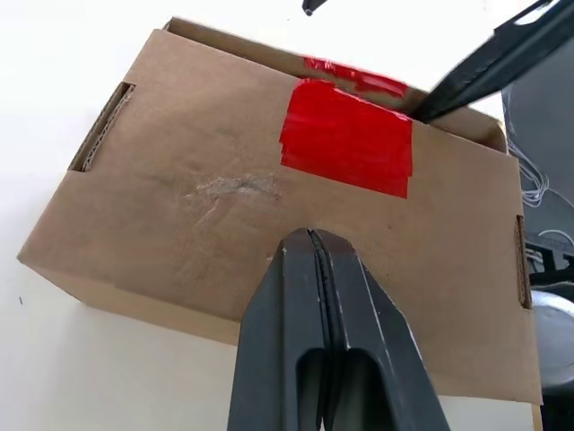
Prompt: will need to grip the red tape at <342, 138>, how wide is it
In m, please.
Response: 0.044 m

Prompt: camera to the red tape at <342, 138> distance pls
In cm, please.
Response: 11.5 cm

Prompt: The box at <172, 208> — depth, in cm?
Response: 9.4 cm

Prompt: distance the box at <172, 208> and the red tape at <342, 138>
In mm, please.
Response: 58 mm

